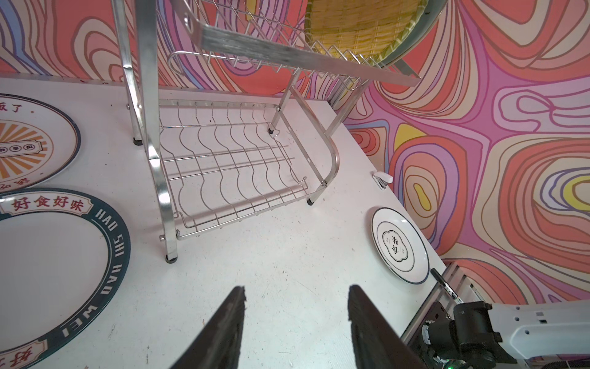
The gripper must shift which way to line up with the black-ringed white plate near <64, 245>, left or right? Easy: left.
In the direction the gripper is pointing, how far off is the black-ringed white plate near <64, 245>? Something like 152 millimeters.
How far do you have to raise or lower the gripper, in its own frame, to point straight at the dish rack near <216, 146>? In the gripper's own frame, the vertical correction needed to align with the dish rack near <216, 146> is 60 millimeters down.
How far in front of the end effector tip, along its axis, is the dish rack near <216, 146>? 404 millimeters in the pointing direction.
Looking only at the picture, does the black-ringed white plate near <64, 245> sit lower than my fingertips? No.
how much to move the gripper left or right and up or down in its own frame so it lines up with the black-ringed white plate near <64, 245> It's 306 millimeters to the left and 106 millimeters down.
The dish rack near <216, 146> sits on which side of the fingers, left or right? I'm going with left.
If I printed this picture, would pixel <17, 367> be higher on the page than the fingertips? No.
